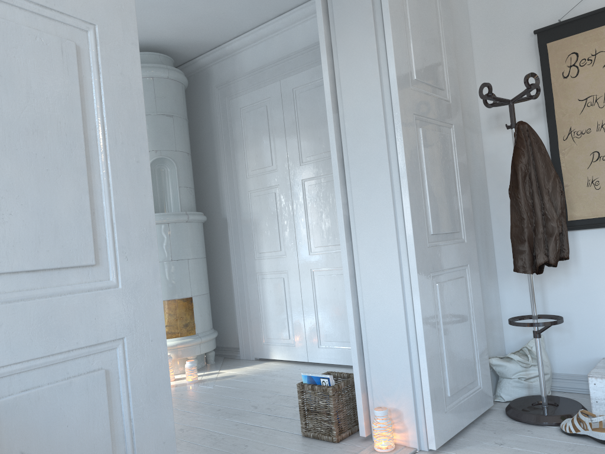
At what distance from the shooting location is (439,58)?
2624 millimetres

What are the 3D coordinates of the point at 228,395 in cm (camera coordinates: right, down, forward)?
(-50, 107, 355)

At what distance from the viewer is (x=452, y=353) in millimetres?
2434

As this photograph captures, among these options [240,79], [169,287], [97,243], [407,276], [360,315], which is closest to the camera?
[97,243]

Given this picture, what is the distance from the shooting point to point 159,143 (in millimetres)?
4382

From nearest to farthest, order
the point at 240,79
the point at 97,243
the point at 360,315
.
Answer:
the point at 97,243 → the point at 360,315 → the point at 240,79

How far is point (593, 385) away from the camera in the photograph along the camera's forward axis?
97.6 inches

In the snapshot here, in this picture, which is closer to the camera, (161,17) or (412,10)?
(412,10)

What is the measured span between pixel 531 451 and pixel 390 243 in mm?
1039

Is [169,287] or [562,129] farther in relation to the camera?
[169,287]

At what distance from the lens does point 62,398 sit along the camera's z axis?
1044mm

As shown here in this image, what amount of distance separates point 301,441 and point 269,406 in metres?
0.67

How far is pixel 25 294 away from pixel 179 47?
4.07 m

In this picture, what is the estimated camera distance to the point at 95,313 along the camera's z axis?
3.69 ft

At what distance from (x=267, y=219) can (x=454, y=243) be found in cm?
217

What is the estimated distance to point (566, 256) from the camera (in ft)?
8.20

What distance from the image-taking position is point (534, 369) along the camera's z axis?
2813 millimetres

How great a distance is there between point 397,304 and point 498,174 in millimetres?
1293

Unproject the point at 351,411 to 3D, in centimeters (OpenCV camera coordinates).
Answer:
(25, 87, 261)

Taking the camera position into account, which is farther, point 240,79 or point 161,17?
point 240,79

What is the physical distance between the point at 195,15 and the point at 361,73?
7.21 ft

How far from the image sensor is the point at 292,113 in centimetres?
422

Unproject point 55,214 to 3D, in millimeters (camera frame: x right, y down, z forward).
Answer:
(-504, -44, 1070)
